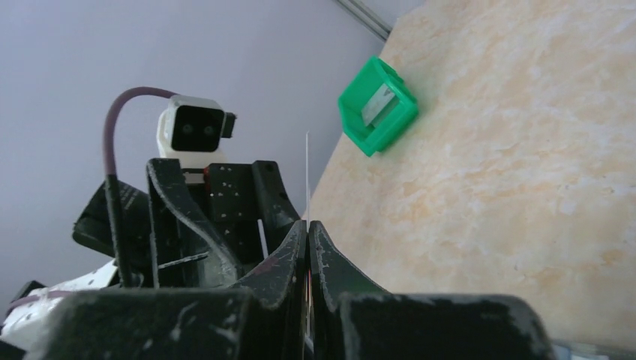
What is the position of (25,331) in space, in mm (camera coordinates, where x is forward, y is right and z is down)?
(378, -345, 175)

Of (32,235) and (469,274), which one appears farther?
(32,235)

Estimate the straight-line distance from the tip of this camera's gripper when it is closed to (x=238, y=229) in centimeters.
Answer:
12.6

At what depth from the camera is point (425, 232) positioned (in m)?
0.421

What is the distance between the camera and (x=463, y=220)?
0.380 meters

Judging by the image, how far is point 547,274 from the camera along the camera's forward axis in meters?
0.279

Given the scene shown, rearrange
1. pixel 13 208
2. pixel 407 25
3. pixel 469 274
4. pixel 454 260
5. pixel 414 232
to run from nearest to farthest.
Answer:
1. pixel 469 274
2. pixel 454 260
3. pixel 414 232
4. pixel 13 208
5. pixel 407 25

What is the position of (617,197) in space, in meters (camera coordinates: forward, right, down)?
(0.262, 0.245, 0.013)

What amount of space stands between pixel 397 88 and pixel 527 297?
0.365m

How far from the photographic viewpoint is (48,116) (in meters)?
0.614

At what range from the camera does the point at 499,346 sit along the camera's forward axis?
0.030 m

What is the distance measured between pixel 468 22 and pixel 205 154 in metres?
0.520

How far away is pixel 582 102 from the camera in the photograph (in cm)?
32.4

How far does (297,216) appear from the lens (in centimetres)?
24.4

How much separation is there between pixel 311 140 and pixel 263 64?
21.7 cm

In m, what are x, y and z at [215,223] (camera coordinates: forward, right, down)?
(0.248, -0.079, 0.032)

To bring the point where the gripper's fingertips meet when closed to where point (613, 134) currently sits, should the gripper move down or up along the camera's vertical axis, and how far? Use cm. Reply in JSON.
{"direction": "up", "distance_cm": 6.3}

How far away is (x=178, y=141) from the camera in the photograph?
0.870ft

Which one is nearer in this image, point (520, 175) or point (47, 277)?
point (520, 175)

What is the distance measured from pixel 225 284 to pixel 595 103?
0.372m

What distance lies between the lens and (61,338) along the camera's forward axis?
0.099 feet

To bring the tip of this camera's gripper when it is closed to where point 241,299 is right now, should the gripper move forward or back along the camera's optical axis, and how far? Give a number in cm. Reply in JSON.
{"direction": "back", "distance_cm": 11.5}

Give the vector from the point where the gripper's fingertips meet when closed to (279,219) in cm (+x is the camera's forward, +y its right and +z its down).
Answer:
(9.4, -2.5, 0.7)

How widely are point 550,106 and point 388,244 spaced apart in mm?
259

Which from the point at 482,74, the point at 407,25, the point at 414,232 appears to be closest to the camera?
the point at 414,232

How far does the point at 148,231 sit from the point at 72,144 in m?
0.494

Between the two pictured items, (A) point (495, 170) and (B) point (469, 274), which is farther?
(A) point (495, 170)
